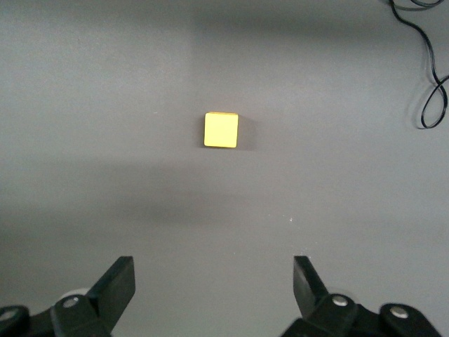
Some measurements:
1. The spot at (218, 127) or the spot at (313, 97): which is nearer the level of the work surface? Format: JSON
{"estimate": "spot at (313, 97)"}
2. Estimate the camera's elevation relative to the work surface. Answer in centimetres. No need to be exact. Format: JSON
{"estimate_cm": 47}
